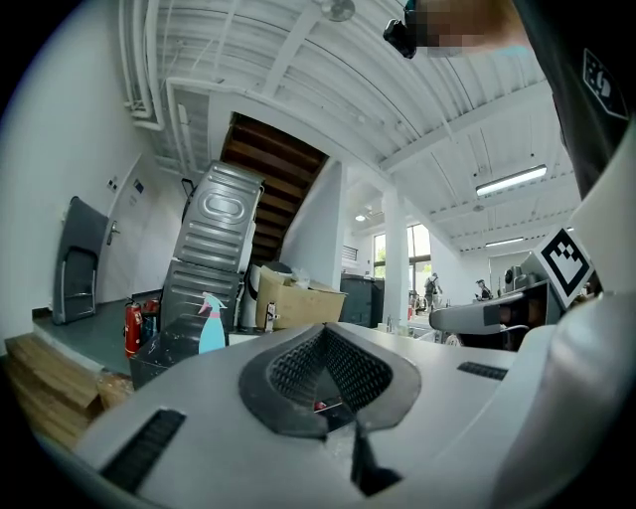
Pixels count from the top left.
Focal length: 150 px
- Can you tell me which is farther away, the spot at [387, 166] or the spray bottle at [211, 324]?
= spot at [387, 166]
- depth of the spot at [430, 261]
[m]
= 5.49
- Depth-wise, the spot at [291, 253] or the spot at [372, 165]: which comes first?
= spot at [372, 165]
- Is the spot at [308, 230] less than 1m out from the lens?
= No.
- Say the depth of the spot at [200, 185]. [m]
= 0.89
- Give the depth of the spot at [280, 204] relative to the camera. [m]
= 2.15
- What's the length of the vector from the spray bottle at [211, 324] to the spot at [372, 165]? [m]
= 2.16
